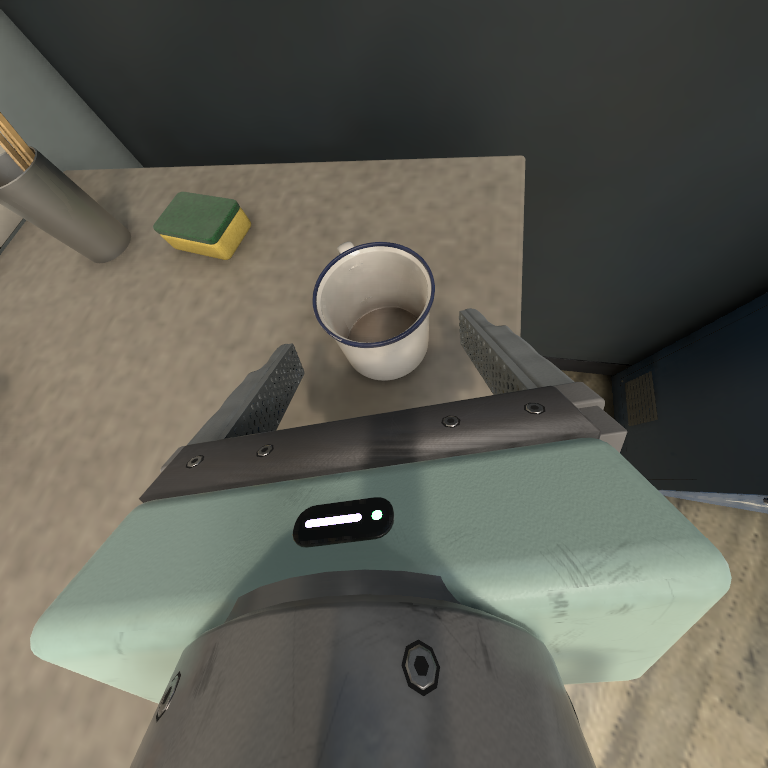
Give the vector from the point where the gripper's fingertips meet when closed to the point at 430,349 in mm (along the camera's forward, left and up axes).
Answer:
(74, -49, 5)

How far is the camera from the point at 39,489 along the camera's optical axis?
0.27 meters

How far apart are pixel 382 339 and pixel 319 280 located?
8.6 cm

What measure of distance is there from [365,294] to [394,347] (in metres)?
0.09

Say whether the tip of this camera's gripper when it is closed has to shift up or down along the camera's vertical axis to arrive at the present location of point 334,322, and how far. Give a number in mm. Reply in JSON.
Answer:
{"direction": "up", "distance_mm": 25}

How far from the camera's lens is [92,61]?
1.382ft

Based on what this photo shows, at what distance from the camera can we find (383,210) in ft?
1.07

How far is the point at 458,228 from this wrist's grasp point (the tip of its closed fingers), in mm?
207

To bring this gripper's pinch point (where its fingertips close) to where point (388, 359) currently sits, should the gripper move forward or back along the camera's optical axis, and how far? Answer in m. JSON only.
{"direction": "forward", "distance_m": 0.024}

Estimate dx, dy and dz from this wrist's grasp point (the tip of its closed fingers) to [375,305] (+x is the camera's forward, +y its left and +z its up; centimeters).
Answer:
(8.9, 0.4, 5.2)

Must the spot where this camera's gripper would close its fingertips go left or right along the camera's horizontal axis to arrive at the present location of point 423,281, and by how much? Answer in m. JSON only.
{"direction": "right", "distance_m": 0.034}

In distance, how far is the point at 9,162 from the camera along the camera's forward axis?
0.986 ft

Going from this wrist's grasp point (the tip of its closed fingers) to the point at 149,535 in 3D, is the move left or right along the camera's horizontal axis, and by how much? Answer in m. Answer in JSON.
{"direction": "left", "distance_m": 0.044}

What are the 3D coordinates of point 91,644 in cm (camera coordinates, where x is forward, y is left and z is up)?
(4.3, 4.7, -4.2)

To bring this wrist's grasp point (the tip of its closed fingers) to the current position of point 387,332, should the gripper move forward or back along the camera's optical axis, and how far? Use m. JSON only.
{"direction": "forward", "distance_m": 0.083}

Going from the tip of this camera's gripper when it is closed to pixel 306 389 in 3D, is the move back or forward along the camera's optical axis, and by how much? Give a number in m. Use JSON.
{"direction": "forward", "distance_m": 0.079}

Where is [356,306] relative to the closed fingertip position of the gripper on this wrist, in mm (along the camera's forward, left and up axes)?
(76, 22, 47)

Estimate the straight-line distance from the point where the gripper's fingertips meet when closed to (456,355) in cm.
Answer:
9.9

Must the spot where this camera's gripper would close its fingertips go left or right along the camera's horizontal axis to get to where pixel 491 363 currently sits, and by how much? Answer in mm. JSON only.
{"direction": "right", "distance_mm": 55}
